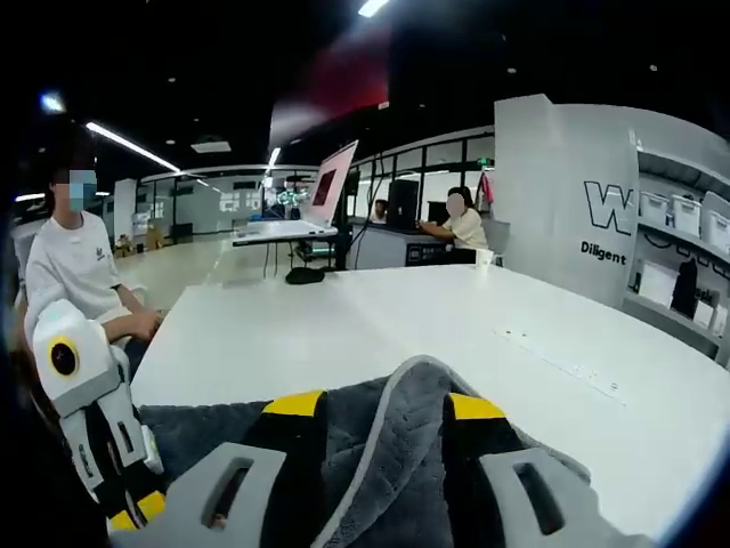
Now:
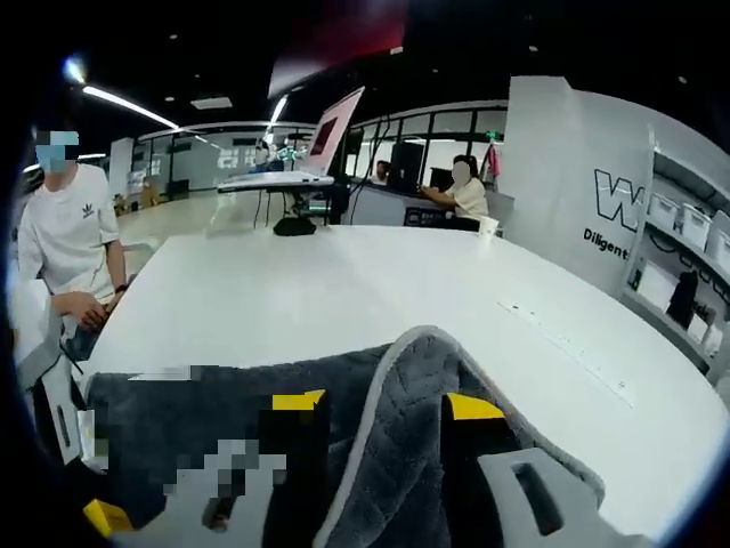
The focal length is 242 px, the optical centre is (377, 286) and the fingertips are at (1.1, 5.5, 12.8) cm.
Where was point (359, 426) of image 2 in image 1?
[371, 430]
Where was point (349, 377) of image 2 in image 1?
[366, 400]
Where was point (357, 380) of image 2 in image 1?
[371, 402]
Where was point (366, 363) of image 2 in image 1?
[378, 389]
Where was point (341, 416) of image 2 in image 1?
[360, 428]
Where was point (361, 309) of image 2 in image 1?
[369, 348]
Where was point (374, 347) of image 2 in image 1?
[383, 377]
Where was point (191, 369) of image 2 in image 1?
[233, 405]
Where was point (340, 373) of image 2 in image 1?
[358, 398]
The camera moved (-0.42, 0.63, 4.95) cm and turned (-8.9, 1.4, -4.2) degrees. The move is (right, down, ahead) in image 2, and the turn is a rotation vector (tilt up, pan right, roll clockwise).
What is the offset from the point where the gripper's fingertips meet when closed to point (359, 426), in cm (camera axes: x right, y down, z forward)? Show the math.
In image 1: (371, 430)
Lens distortion: too large to triangulate
Depth by eye ≈ 13.9 cm
Right of the camera ≈ -1.2 cm
Down from the camera ≈ 9.2 cm
From the fingertips = (right, down, depth) - fingertips = (-1.2, 9.2, 13.9) - (1.1, 5.5, 12.8) = (-2.3, 3.7, 1.1) cm
Between the fingers? no
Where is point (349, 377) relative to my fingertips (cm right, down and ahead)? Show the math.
In image 1: (366, 400)
Lens distortion: too large to triangulate
Depth by eye ≈ 17.7 cm
Right of the camera ≈ -2.2 cm
Down from the camera ≈ 7.1 cm
From the fingertips = (right, down, depth) - fingertips = (-2.2, 7.1, 17.7) - (1.1, 5.5, 12.8) = (-3.3, 1.6, 4.9) cm
Between the fingers? no
